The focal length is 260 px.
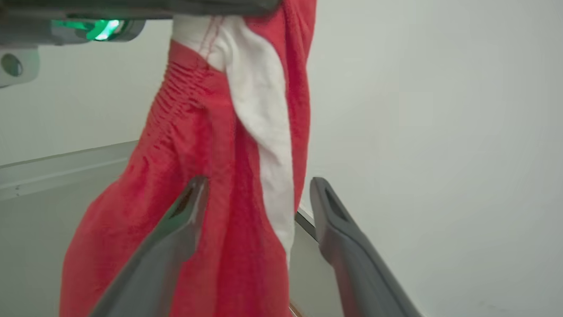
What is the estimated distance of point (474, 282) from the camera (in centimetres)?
51.5

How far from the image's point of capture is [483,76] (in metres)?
0.45

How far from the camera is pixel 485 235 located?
0.49 meters

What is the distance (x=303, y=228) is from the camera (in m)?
0.82

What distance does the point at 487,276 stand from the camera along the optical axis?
1.626ft

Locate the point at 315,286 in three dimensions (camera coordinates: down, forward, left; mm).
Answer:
(343, 687, -89)

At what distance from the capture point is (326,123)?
2.131 ft

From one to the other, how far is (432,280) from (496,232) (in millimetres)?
179

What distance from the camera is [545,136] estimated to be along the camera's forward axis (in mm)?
408

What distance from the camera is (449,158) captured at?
0.52 m

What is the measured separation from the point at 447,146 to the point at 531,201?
155mm

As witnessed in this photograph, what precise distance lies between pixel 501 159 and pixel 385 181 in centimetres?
22.1

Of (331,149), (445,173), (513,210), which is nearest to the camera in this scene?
(513,210)

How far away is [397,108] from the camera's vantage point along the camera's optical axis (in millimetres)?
574

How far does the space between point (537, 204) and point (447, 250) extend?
0.18 meters

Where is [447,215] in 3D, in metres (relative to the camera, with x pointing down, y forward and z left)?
(0.114, 0.534, -0.331)

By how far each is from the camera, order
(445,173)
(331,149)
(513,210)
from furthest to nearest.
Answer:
(331,149)
(445,173)
(513,210)

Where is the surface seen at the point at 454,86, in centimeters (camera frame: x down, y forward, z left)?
(-13.1, 48.9, -31.2)

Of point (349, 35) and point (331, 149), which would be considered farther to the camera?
point (331, 149)

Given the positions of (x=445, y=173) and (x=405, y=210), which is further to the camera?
(x=405, y=210)

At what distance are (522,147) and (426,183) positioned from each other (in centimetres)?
16.9

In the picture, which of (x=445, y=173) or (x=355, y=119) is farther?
(x=355, y=119)

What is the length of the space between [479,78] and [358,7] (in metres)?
0.25
